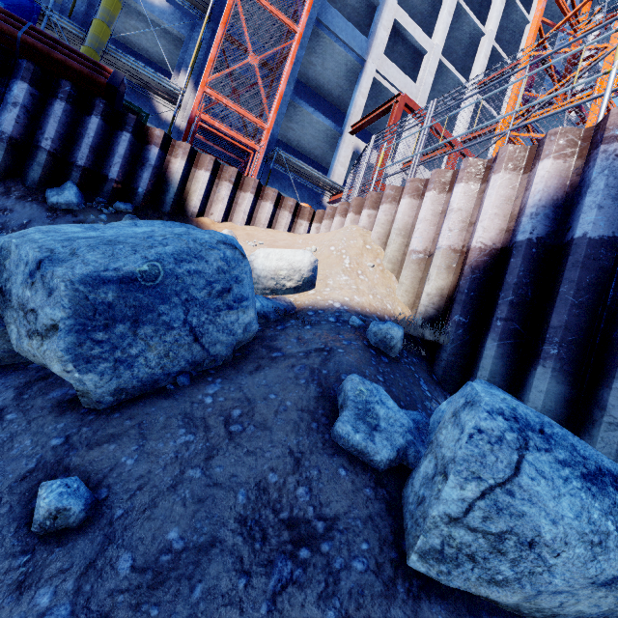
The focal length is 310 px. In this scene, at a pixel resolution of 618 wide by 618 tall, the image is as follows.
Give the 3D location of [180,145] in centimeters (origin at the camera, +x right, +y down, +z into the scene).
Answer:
(-259, -329, 621)

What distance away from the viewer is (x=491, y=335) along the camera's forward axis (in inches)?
125

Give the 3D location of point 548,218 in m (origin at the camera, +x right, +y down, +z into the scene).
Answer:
(2.40, -0.90, 3.09)

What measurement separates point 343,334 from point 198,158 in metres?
5.53

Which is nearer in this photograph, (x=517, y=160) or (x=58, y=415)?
(x=58, y=415)

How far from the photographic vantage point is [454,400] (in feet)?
4.84

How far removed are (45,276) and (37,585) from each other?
1304mm

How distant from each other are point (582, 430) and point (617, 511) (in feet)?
6.03

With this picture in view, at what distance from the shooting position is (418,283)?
4.36 m

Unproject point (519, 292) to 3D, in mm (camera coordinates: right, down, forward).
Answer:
(2101, -169, 3092)

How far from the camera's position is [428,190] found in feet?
14.8

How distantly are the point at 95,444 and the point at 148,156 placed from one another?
19.8 feet

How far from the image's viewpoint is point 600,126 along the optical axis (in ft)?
9.61

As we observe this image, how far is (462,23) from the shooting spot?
68.6 feet

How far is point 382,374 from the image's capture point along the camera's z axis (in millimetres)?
2564

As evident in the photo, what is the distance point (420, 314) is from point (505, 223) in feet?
4.58

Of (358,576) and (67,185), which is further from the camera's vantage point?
(67,185)

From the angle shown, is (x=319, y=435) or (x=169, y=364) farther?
(x=169, y=364)

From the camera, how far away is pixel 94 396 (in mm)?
1702

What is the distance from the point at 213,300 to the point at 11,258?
3.68ft

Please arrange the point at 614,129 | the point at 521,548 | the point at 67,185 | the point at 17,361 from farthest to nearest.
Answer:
1. the point at 67,185
2. the point at 614,129
3. the point at 17,361
4. the point at 521,548

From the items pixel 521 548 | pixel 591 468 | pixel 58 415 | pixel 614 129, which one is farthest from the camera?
pixel 614 129

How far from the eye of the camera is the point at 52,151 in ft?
17.4
